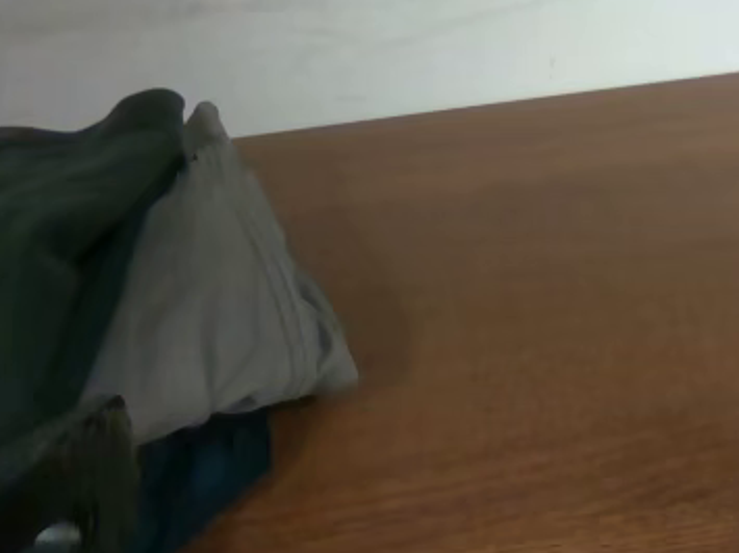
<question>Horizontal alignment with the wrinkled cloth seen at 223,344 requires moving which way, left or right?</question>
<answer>left</answer>
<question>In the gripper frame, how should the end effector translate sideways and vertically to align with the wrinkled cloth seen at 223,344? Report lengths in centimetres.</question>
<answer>left 9.7 centimetres, then down 10.0 centimetres</answer>
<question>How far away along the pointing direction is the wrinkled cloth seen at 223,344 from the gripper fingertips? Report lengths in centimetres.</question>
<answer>14.1 centimetres</answer>
